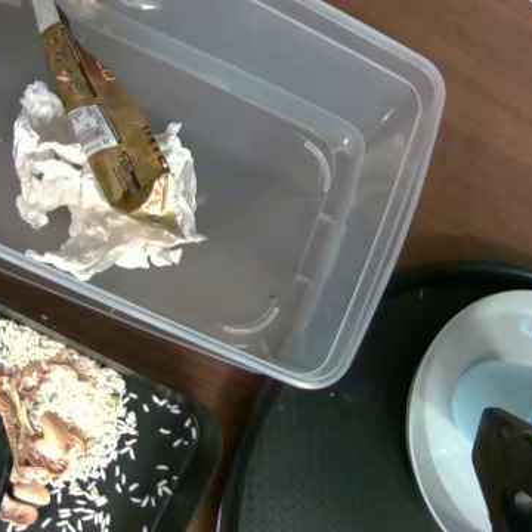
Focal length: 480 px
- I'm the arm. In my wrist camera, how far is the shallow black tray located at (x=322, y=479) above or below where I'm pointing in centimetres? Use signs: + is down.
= 18.6
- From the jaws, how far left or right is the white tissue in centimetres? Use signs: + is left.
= 6.8
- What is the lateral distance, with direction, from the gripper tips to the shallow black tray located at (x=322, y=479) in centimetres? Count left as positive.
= -4.9
